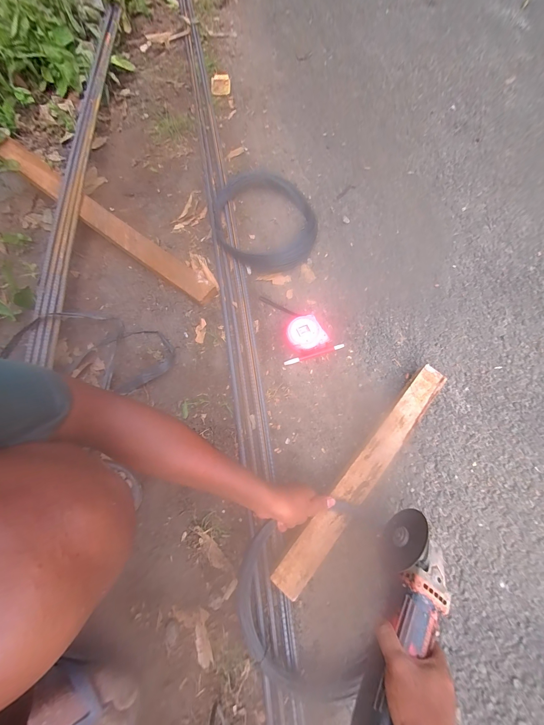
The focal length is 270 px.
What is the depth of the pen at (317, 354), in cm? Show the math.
Edges: (283, 363), (344, 345)
Real span parallel to the image plane ≈ 15.0 cm
Span in pixels = √((344 - 283)² + (363 - 345)²) = 64 px
Depth = focal length × real span / span in pixels = 270 × 15.0 / 64 = 63.3 cm
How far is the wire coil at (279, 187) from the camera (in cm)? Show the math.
Edges: (213, 221), (317, 221)
Real span parallel to the image plane ≈ 29.5 cm
Span in pixels = 317 - 213 = 104 px
Depth = focal length × real span / span in pixels = 270 × 29.5 / 104 = 76.6 cm
